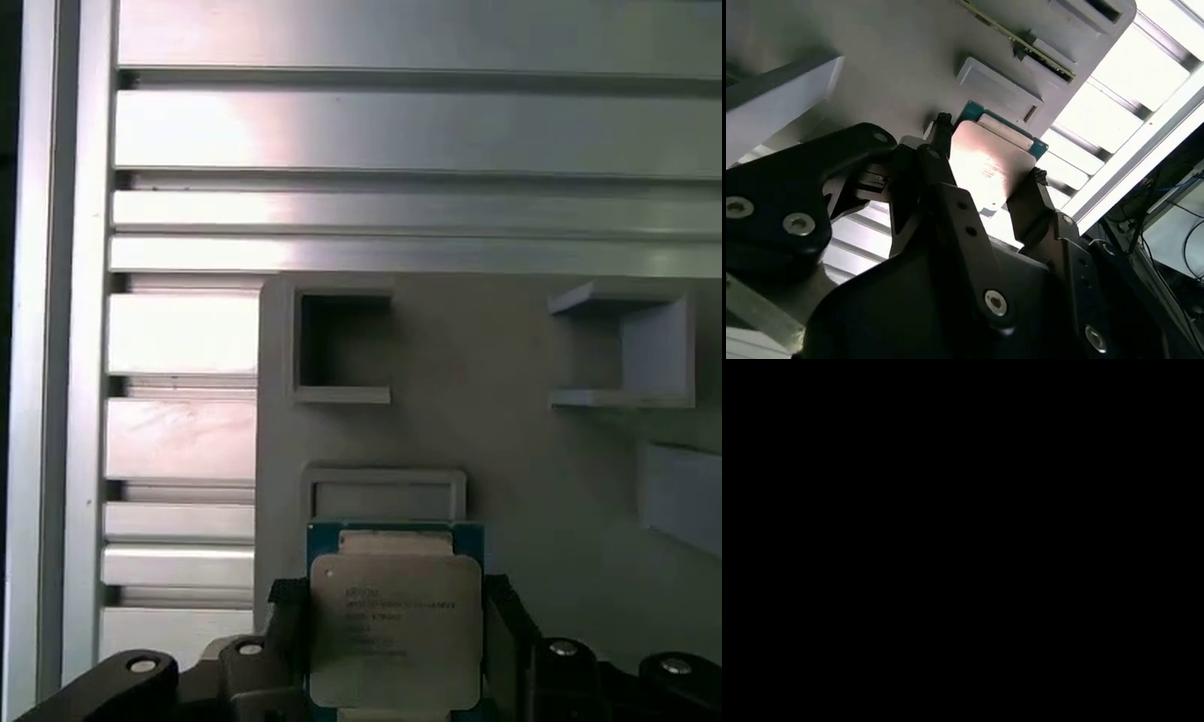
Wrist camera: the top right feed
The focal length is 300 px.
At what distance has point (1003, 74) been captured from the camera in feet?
0.613

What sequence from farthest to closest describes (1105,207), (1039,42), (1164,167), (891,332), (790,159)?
(1164,167) > (1105,207) > (1039,42) > (790,159) > (891,332)

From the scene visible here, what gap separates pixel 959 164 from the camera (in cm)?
14.2

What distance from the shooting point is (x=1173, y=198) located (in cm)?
110.3

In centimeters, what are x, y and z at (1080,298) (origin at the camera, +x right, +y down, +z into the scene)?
(3.0, 3.1, 7.6)

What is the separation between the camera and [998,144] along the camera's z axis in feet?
0.449

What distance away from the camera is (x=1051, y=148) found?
227 millimetres

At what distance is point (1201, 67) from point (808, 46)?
0.254 metres

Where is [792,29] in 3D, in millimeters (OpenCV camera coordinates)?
(-105, -91, 179)

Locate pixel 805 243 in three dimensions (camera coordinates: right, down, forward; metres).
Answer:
(-0.033, 0.013, 0.061)

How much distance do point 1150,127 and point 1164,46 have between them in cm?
5.6

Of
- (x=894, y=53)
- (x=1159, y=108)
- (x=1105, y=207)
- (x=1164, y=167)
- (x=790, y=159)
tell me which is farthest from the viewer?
(x=1164, y=167)

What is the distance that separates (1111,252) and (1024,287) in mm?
48

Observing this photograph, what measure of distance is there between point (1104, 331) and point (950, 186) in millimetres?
55

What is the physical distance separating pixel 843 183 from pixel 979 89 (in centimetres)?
11.9

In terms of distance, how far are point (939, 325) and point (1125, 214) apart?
133.1cm

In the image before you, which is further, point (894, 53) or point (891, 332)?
point (894, 53)

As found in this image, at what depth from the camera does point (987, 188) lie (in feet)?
0.492

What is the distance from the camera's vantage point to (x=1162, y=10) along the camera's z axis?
0.176m

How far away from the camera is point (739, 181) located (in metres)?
0.066

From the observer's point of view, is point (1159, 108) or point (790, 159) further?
point (1159, 108)

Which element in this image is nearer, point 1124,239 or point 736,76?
point 736,76

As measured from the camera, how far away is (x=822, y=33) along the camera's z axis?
180mm
